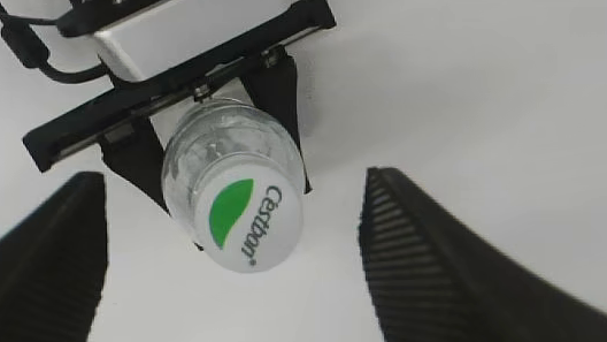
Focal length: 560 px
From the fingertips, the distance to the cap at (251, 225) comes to 3.4 cm.
